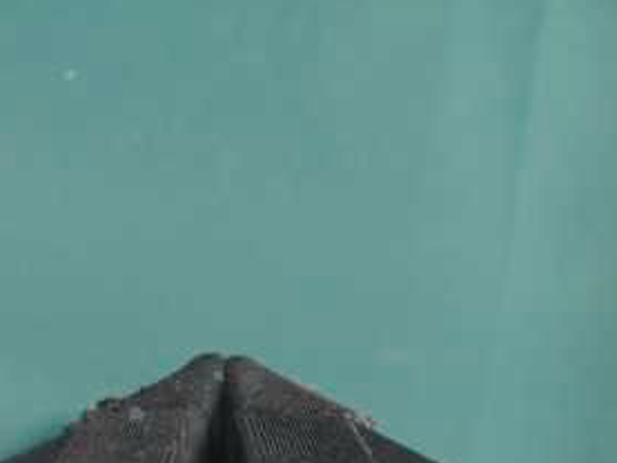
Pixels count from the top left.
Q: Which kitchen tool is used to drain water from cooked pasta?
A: A colander
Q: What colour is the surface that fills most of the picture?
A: The surface is a muted teal, between blue and green.
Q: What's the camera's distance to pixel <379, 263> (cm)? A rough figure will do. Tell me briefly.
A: About 37cm.
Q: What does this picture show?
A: It shows a blurry, mostly bare teal surface with the dark, worn tips of a gripper at the bottom edge.
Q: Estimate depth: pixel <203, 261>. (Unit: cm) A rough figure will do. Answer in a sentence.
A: Pixel <203, 261> sits about 36cm away.
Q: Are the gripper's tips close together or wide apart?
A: Close together
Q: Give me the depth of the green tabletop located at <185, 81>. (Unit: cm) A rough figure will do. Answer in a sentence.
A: The depth is 36cm.
